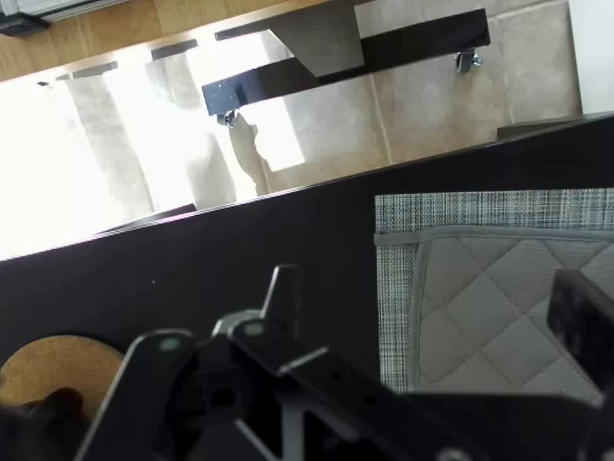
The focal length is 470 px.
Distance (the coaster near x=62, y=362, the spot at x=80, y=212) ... 35.7in.
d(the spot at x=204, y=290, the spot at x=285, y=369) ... 15.0in.
